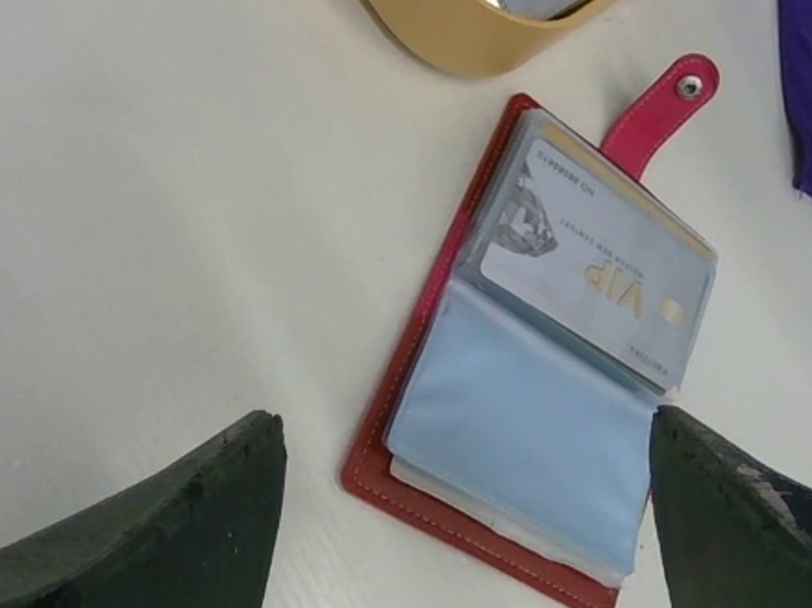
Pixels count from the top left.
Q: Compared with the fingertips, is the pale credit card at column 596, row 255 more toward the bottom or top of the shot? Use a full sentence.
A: The pale credit card at column 596, row 255 is closer to the top edge than the fingertips.
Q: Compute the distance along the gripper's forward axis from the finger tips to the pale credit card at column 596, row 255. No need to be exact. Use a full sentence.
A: The fingertips would draw even with the pale credit card at column 596, row 255 after a forward move of 11 cm.
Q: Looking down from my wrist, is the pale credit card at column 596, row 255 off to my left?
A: no
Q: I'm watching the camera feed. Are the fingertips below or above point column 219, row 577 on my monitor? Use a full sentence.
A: The fingertips appear above point column 219, row 577 in the picture.
